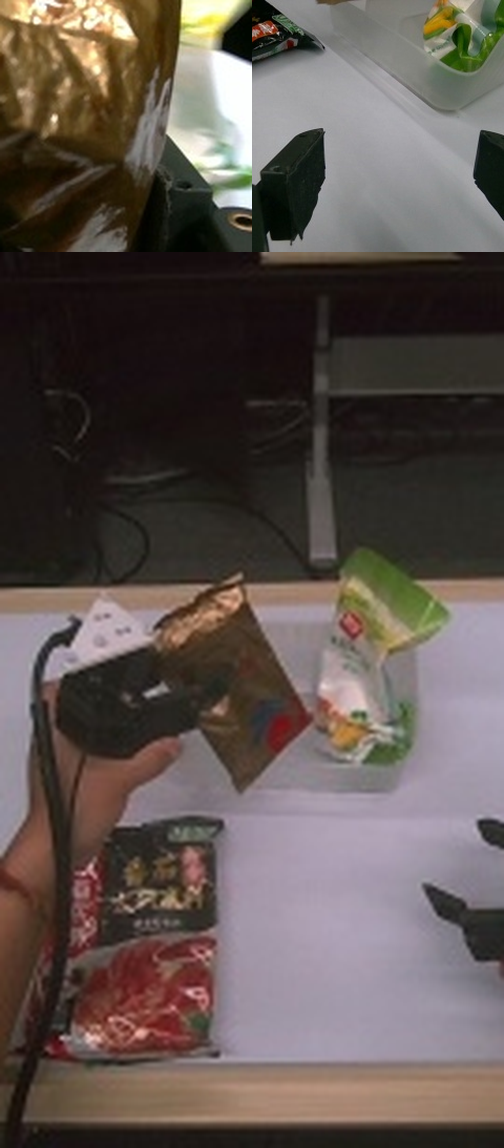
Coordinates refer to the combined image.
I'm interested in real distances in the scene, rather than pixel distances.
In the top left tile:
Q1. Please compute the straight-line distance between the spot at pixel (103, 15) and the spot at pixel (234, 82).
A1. It's about 46.0 cm.

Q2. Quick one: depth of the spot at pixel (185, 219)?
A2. Estimated at 7.9 cm.

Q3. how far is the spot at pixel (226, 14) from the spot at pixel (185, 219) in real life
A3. It's about 16.8 cm.

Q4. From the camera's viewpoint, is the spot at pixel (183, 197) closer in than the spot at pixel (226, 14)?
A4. Yes

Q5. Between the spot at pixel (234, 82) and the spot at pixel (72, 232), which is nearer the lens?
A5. The spot at pixel (72, 232), by the look of it.

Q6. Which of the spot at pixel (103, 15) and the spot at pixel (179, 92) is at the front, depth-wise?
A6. Closer: the spot at pixel (103, 15)

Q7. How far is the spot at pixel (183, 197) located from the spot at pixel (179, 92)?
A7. I'd say 16.2 cm.

